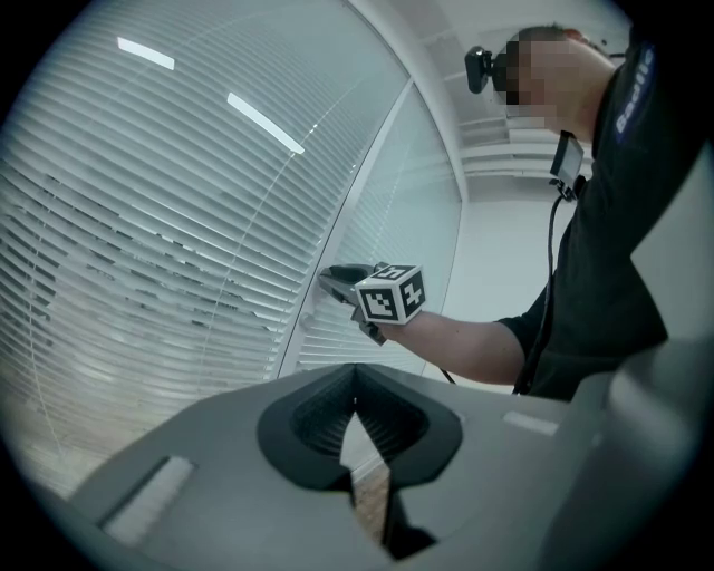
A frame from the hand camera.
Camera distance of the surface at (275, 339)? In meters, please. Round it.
0.33 meters.

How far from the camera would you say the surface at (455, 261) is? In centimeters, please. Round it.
110 centimeters.

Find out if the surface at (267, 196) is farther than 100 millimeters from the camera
Yes.

